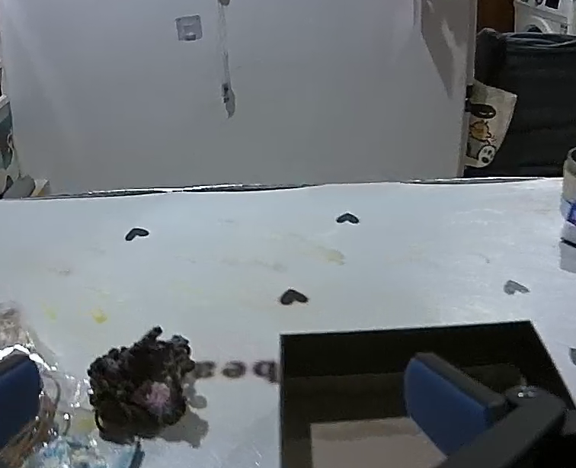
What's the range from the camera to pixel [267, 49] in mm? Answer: 1270 millimetres
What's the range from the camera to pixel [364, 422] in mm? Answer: 415 millimetres
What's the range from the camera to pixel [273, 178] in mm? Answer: 1417 millimetres
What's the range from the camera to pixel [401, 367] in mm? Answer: 427 millimetres
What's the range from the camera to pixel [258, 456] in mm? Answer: 393 millimetres
